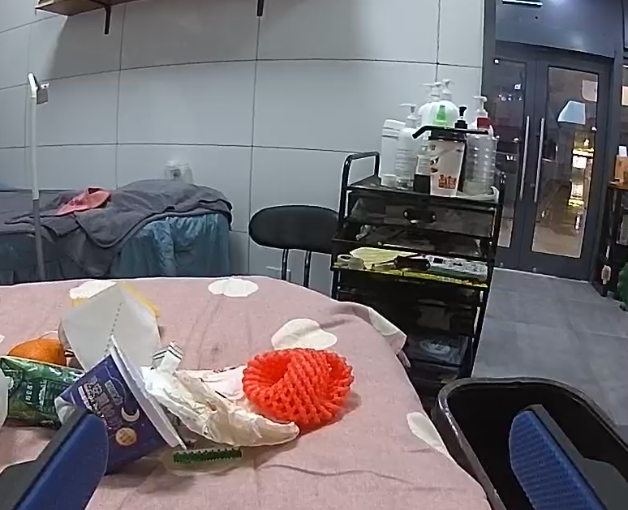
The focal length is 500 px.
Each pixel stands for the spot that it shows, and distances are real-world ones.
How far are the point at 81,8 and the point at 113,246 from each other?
49.75 inches

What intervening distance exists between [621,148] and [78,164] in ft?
13.944

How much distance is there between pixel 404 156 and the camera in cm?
116.2

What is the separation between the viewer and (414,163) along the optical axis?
1.132m

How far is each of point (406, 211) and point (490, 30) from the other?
731 millimetres

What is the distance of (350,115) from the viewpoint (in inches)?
60.19

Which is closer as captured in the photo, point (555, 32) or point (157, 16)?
point (157, 16)

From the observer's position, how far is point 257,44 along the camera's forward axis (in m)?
1.575

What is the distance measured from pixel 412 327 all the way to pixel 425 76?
30.86 inches

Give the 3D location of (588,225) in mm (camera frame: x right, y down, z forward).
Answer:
(2494, -284, 4058)

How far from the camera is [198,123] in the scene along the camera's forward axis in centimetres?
170.1

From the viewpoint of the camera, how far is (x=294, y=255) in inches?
58.86

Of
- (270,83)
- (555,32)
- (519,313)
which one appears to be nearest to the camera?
(270,83)

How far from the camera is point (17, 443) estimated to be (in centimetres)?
30.5

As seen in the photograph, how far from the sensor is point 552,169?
411.7 centimetres

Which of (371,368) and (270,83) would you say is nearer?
(371,368)

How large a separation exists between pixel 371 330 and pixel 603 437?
0.308 meters

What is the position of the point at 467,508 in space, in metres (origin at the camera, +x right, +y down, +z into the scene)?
(0.097, 0.159, 0.275)

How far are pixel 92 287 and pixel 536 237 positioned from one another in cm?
434.3

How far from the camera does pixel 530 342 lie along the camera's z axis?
2731 millimetres

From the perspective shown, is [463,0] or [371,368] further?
[463,0]

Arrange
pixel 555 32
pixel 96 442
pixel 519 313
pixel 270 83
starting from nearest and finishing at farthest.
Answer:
pixel 96 442 < pixel 270 83 < pixel 519 313 < pixel 555 32

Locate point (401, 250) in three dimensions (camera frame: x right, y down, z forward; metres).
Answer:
(0.181, -0.011, 1.027)
